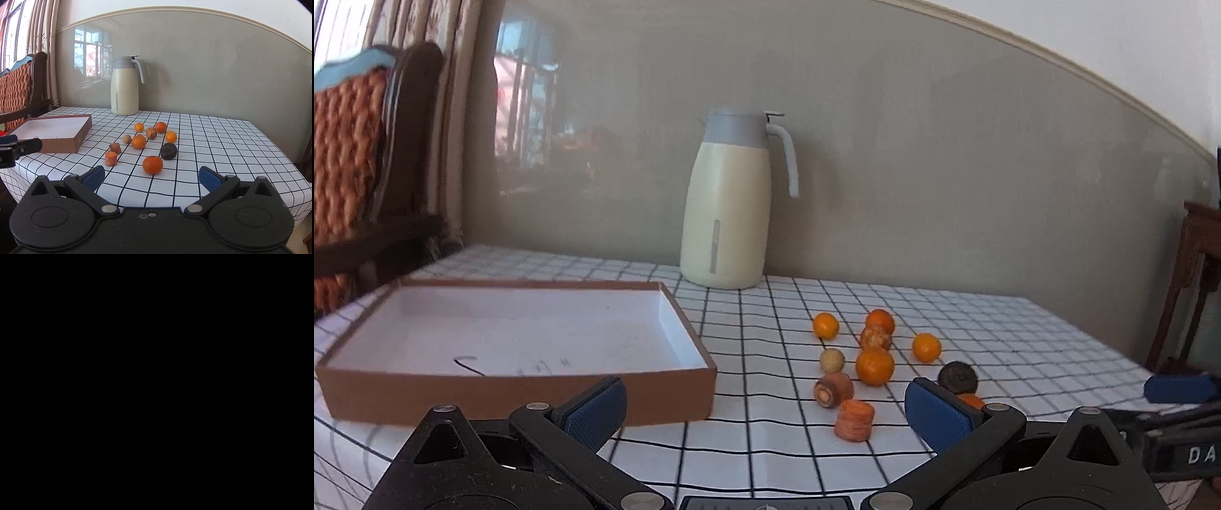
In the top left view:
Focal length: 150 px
Ignore everything else; how wide is the dark round fruit at (168, 150)?
Answer: 4.4 centimetres.
I'd like to know the distance between the dark round fruit at (168, 150) and the cream thermos jug at (124, 87).
Answer: 39.4 centimetres.
Camera-to-brown chunk at (151, 133) range?
Answer: 44.3 centimetres.
Estimate the true distance between the pale small ball fruit at (126, 139) and the brown chunk at (151, 133).
Answer: 7.8 centimetres.
